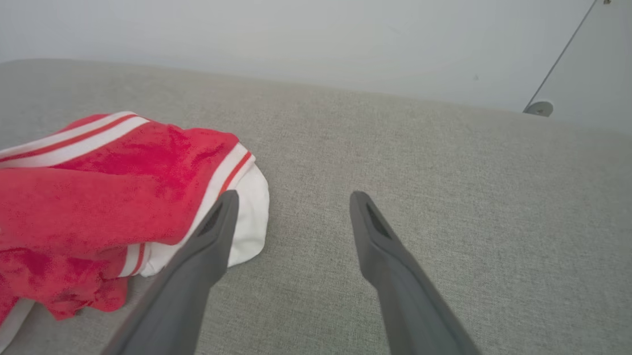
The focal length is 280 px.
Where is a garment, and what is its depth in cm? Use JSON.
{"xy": [69, 213], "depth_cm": 14.3}
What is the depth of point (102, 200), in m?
0.15
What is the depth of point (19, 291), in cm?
14.7
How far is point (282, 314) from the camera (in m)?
0.18
